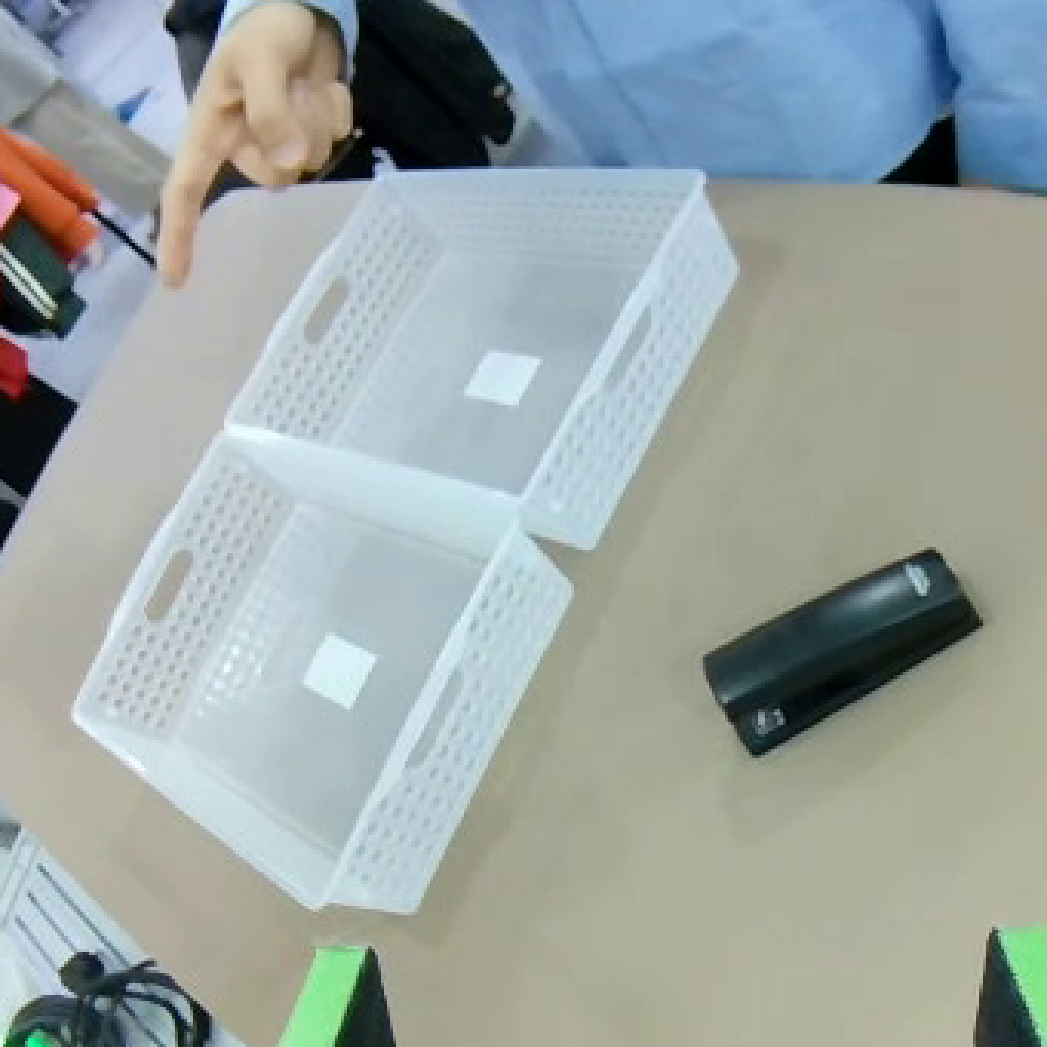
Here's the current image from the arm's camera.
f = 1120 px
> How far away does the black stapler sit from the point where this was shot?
45.7 cm
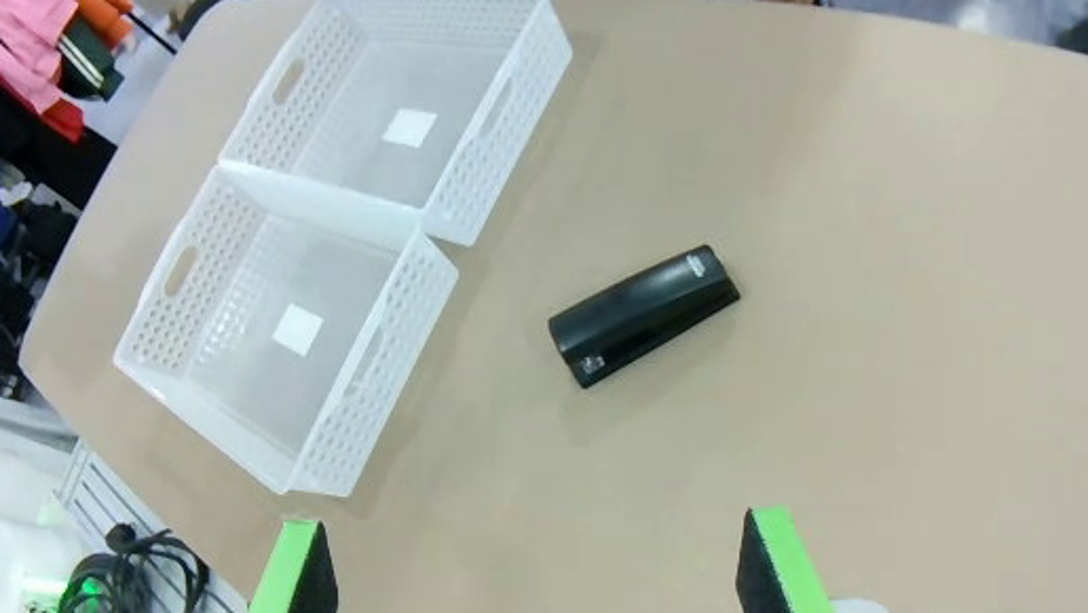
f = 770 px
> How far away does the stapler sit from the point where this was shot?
45.7 cm
